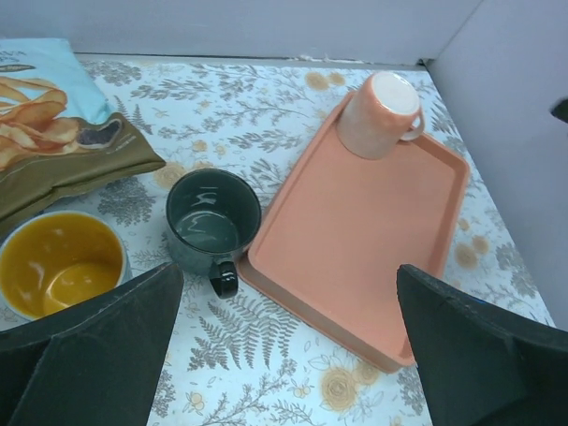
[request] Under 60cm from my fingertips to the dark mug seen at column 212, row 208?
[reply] yep
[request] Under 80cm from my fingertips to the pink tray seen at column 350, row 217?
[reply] yep
